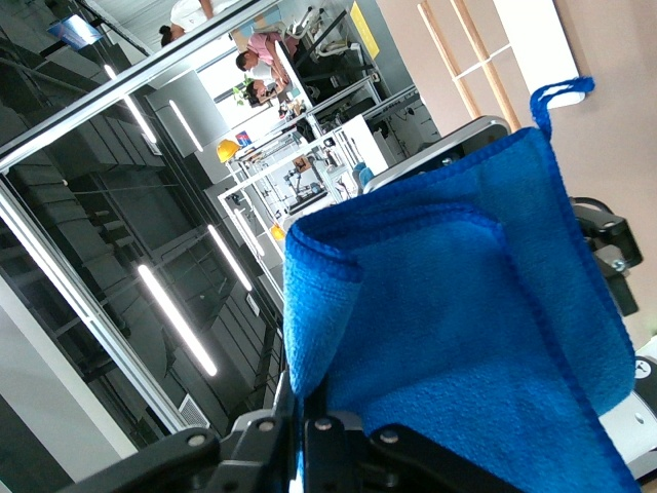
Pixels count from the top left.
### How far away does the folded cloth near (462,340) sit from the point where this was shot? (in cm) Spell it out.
sixteen centimetres

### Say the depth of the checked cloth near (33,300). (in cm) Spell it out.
not in the image

